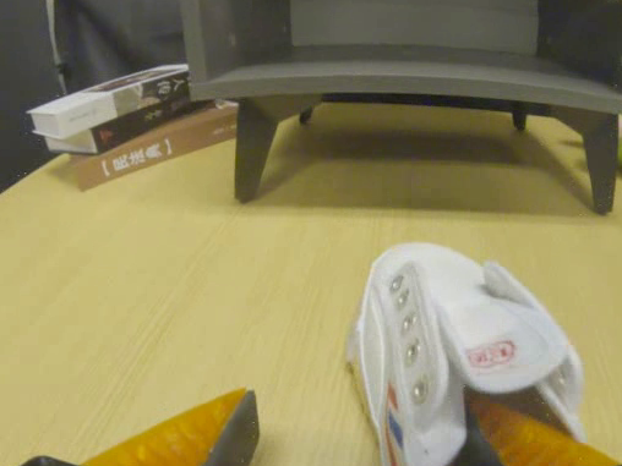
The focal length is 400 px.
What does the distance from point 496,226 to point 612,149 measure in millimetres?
141

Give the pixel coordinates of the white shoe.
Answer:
[445, 371]

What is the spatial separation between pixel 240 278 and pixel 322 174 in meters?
0.195

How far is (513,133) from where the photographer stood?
20.83 inches

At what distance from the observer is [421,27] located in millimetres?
467

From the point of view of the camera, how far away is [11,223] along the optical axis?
416mm

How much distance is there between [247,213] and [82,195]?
10.15 inches

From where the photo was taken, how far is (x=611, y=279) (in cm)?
23.5

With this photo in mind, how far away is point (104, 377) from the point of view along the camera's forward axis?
0.647 ft

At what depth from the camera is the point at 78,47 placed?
710mm

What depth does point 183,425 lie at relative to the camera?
0.380 feet

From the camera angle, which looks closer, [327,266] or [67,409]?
[67,409]

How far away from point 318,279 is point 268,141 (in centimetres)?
17.1

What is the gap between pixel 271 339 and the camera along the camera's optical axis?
22.0 cm

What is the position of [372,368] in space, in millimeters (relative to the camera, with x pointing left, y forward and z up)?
(-26, 164, -68)

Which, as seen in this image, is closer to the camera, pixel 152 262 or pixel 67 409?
pixel 67 409

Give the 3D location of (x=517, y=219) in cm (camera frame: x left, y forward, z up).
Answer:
(-17.7, 31.5, 1.5)

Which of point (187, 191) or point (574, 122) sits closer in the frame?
point (574, 122)
